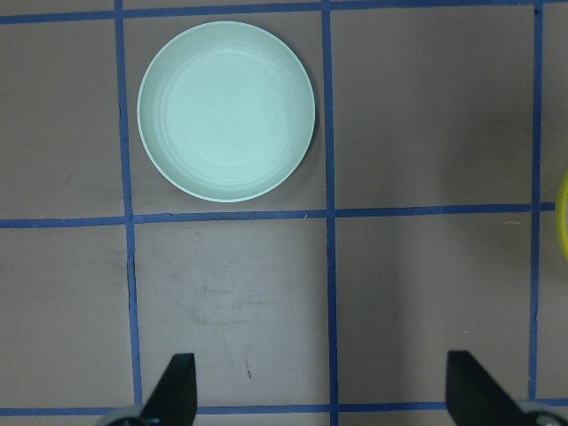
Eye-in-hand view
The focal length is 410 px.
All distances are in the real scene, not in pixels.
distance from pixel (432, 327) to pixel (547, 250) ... 16.4 centimeters
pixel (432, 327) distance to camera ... 49.8 centimeters
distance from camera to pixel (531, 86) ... 47.6 centimeters
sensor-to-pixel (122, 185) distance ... 49.3 centimeters
